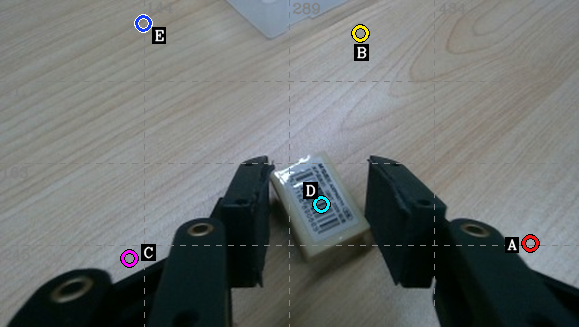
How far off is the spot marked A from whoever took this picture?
10.5 cm
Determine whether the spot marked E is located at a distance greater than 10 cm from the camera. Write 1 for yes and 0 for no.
1
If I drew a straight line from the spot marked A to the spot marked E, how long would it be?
20.5 cm
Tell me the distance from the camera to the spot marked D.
9.5 cm
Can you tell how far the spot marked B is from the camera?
15.7 cm
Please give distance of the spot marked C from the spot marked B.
14.9 cm
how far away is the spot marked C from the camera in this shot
10.4 cm
